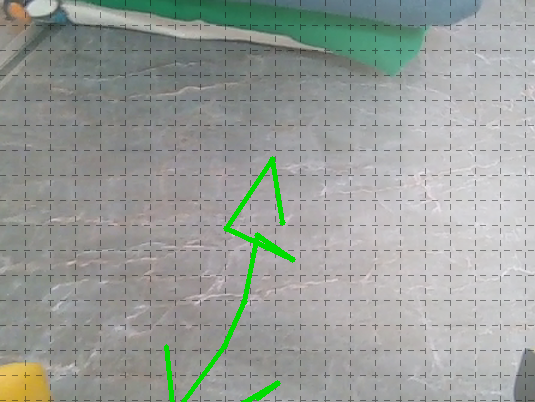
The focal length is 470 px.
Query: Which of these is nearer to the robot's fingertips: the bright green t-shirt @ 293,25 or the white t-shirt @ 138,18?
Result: The bright green t-shirt is the closer one.
